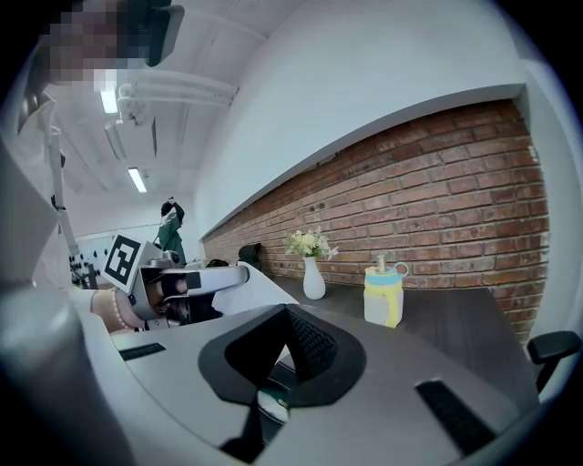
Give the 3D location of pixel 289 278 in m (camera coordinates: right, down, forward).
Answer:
(-0.003, 0.317, 0.982)

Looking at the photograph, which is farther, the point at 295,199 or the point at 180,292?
the point at 295,199

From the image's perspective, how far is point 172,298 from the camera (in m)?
0.13

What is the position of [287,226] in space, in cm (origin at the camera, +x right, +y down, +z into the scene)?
(-1.6, -6.9, 98.1)

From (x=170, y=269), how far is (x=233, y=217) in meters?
1.72

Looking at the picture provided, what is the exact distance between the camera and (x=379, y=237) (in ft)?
1.80

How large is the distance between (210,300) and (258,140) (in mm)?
1095

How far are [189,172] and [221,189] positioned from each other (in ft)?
7.56

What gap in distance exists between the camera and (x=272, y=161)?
811mm

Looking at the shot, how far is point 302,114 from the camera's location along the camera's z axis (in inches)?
22.95

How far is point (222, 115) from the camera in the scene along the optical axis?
1.42 m

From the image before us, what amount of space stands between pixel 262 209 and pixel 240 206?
0.26 m

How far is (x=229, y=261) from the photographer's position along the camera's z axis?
2.10m

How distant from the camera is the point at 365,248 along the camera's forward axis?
60.0 cm

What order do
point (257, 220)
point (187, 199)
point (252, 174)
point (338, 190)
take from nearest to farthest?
point (338, 190) → point (252, 174) → point (257, 220) → point (187, 199)

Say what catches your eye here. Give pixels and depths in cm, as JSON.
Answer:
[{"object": "white sheet", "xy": [252, 284], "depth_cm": 16.9}, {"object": "yellow cup", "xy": [385, 293], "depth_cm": 30.3}, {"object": "white vase", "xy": [314, 280], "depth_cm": 60.4}]

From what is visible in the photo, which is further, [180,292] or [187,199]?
[187,199]

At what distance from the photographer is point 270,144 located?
0.81 metres
